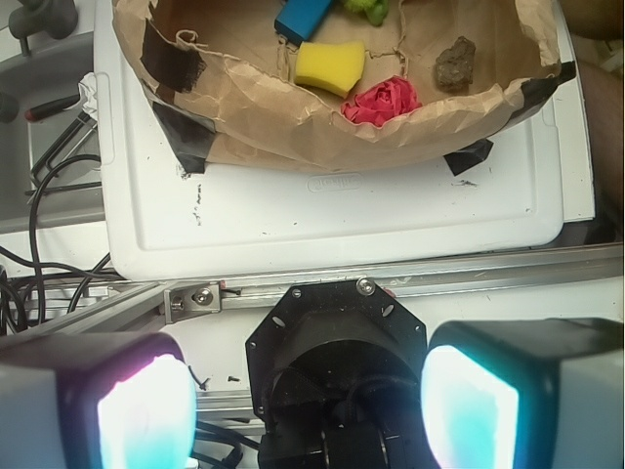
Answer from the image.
Compute the depth of the point at 151,241 in camera coordinates. [meters] No need to be exact. The camera sees the point at 151,241 at a depth of 0.29 m.
Please tell me the depth of the point at 384,145 as seen from the camera. [meters] No need to be exact. Seen from the camera, the point at 384,145 lies at a depth of 0.16 m.
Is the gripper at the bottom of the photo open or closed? The gripper is open, with a wide gap between its two fingers.
Estimate depth: the white board at 332,211. [meters] No need to be exact. Relative to the camera, the white board at 332,211 sits at a depth of 0.29 m.
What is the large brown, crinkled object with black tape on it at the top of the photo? It looks like an open brown paper bag with a few small items inside.
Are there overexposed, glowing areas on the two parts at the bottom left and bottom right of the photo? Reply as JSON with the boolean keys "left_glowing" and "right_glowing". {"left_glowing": true, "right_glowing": true}
